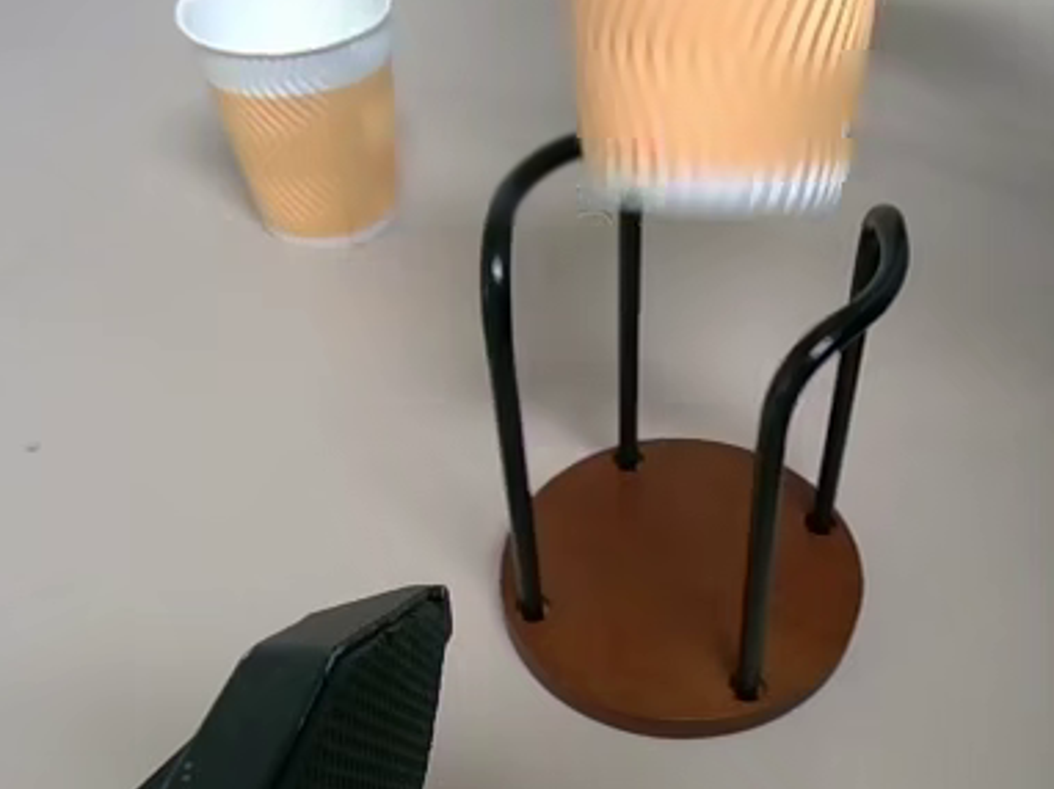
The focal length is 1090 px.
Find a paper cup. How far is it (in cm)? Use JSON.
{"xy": [337, 108], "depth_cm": 37.5}
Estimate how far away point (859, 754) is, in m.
0.288
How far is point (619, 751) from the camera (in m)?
0.288
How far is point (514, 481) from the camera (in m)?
0.256
